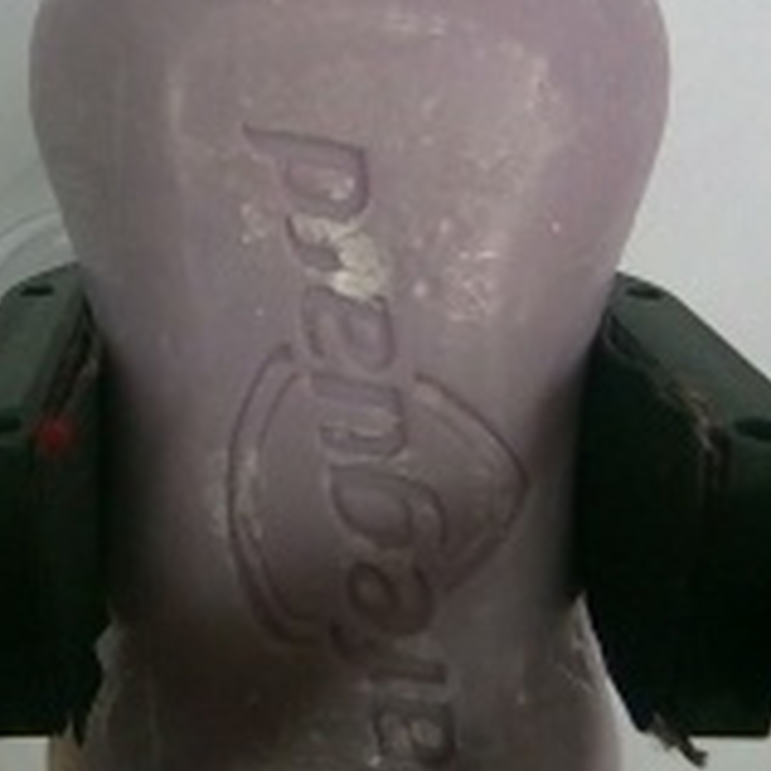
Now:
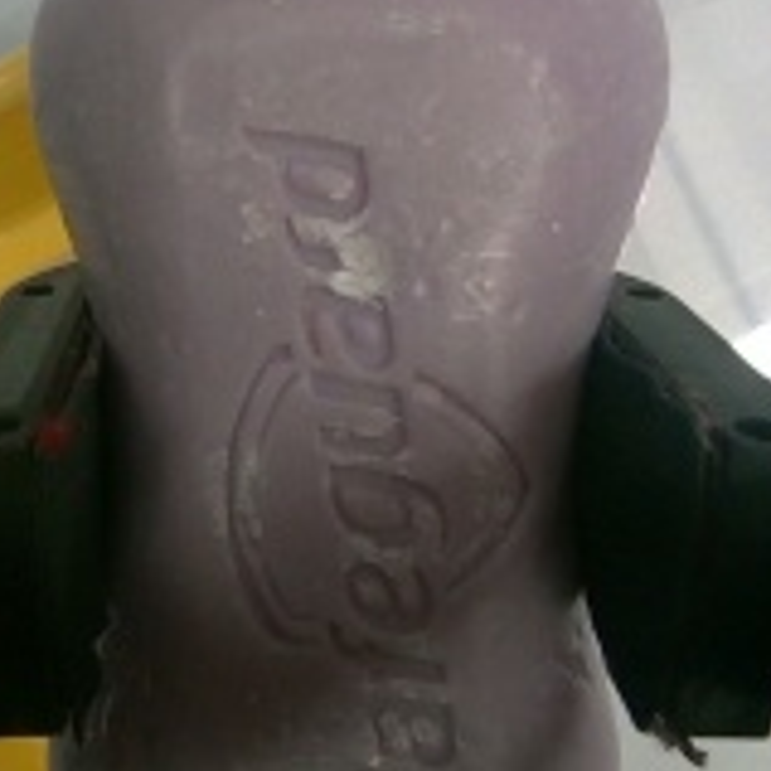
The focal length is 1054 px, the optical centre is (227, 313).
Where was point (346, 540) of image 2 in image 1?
moved
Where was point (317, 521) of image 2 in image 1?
moved
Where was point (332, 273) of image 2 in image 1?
moved
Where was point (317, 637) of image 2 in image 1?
moved
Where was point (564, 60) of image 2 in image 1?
moved
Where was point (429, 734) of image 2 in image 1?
moved
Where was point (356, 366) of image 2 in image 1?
moved
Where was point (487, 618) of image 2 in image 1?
moved
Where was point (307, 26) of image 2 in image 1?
moved
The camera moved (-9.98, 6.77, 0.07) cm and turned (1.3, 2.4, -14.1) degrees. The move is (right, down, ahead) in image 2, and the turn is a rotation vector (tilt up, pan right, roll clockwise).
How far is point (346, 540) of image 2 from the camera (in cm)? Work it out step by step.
Match in image 1: it moved, so can't triangulate
Estimated depth ~ 7.9 cm
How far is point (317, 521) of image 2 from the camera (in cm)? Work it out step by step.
Match in image 1: it moved, so can't triangulate
Estimated depth ~ 7.9 cm
